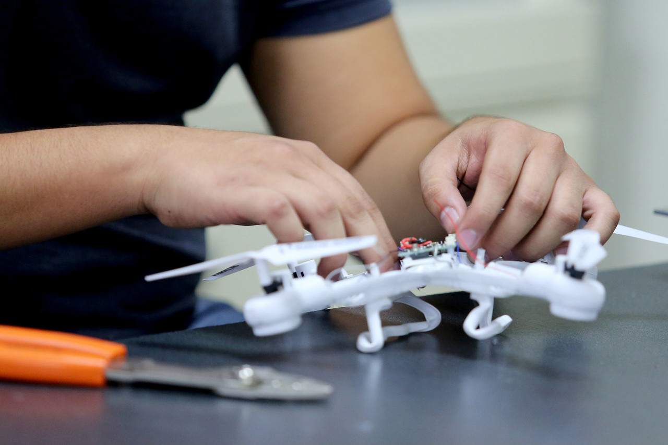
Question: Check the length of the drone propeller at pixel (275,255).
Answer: 12.4 cm

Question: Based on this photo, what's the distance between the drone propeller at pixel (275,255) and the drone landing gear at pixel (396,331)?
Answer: 9.4 cm

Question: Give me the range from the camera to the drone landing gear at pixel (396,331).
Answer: 52.6 cm

